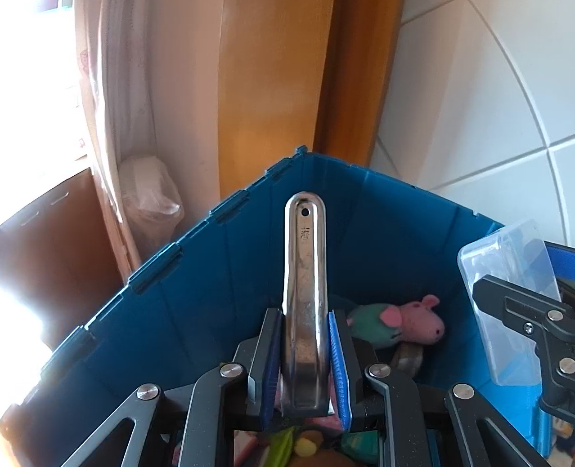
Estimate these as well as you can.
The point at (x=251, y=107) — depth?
From the viewpoint of this photo, the point at (x=251, y=107) is 64.8 centimetres away.
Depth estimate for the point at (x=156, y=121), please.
From the viewpoint of this photo, the point at (x=156, y=121) is 112.6 centimetres away.
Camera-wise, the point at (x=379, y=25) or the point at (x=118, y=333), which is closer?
Looking at the point at (x=379, y=25) and the point at (x=118, y=333), what sits nearer the lens is the point at (x=118, y=333).
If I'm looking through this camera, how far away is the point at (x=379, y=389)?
Measured from the camera, the point at (x=379, y=389) is 6.9 centimetres away.
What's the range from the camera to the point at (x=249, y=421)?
Looking through the camera, the point at (x=249, y=421) is about 6.5 centimetres away.
